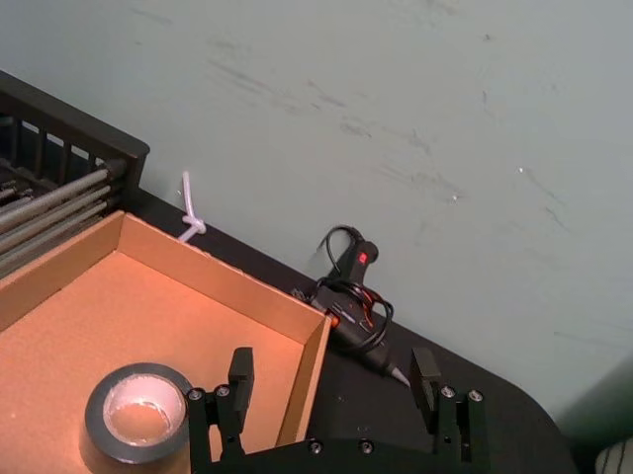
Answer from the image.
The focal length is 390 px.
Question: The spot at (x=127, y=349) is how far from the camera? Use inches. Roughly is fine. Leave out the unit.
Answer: 11

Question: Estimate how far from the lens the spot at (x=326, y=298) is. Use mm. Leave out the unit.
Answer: 347

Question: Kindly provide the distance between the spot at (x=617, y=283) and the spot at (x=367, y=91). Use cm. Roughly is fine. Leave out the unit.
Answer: 32

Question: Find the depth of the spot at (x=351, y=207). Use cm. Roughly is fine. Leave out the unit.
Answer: 40

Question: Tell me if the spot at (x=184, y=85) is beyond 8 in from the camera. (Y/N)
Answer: Y.

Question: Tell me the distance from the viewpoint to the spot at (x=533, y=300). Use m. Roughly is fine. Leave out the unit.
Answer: 0.41

